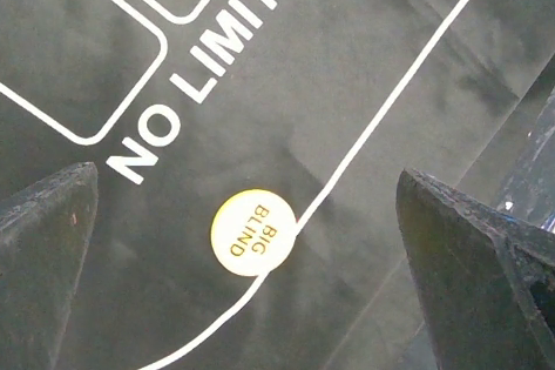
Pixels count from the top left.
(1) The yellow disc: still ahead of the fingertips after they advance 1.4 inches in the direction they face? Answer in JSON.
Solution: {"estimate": true}
